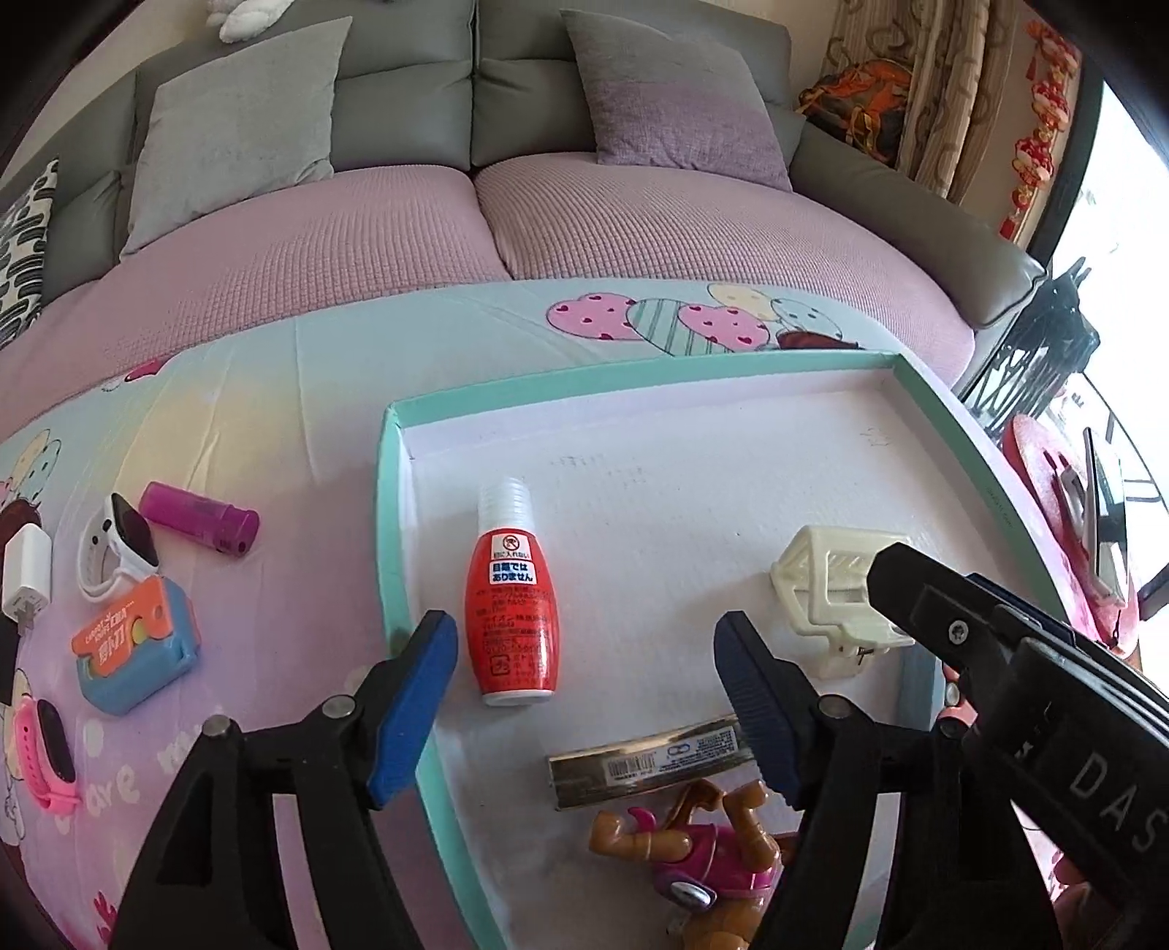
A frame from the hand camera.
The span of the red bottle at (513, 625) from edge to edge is 1.0 in.
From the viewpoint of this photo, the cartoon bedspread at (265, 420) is 7.1 in away.
